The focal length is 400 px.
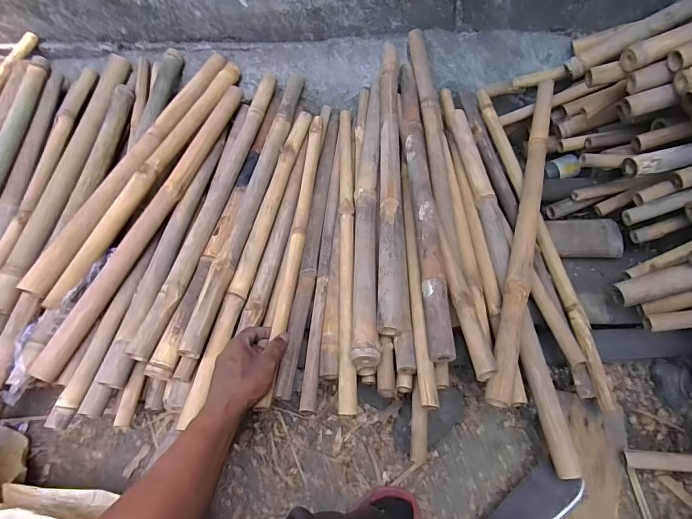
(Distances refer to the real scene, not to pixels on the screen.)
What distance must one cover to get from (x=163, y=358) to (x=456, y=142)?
2.029ft

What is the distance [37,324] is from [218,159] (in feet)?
1.37

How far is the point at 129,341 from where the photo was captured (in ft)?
2.05

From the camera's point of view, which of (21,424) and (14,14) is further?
(14,14)

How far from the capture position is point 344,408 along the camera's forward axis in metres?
0.56

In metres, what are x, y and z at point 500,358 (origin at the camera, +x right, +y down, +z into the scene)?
(0.214, 0.137, 0.541)

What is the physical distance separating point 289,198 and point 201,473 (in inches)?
19.69

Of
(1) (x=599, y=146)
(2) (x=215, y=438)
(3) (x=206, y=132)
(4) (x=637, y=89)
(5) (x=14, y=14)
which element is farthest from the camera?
(5) (x=14, y=14)

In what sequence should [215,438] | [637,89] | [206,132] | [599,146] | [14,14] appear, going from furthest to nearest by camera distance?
[14,14] > [206,132] > [599,146] > [637,89] > [215,438]

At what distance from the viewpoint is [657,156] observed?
586 millimetres

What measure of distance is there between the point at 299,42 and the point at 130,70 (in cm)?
38.6

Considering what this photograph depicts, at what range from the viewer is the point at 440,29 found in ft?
2.77

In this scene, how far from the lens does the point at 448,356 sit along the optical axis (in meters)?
0.54

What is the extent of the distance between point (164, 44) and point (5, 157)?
1.321ft

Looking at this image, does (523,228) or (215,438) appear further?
(523,228)

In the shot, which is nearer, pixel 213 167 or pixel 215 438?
pixel 215 438

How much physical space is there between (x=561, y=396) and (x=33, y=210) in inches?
37.99

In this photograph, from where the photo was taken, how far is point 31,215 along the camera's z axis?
0.77m

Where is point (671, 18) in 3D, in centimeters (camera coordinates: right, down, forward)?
(57.8, -42.7, 67.3)

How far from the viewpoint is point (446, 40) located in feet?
2.78

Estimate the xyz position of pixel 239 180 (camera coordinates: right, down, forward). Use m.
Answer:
(-0.200, -0.151, 0.792)

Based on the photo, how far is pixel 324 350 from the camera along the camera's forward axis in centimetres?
62.9

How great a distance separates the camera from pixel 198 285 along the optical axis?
67.8 cm
